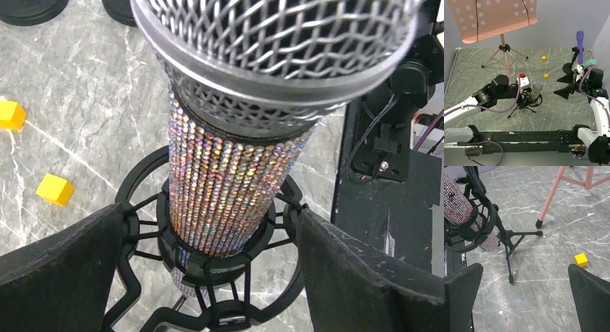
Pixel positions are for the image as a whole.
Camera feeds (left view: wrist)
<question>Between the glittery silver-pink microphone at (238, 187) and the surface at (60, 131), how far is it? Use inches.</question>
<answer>About 15.3 in.</answer>
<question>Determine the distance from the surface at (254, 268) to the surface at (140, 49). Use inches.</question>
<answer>About 12.9 in.</answer>
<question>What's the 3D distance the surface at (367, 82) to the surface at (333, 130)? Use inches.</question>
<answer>About 16.0 in.</answer>
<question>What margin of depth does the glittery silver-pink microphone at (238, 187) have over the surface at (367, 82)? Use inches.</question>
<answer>About 1.4 in.</answer>
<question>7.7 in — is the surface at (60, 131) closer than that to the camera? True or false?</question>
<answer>False.</answer>
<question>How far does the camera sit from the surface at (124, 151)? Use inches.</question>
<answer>About 16.8 in.</answer>
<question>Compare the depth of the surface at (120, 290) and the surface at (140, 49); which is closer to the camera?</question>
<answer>The surface at (120, 290).</answer>
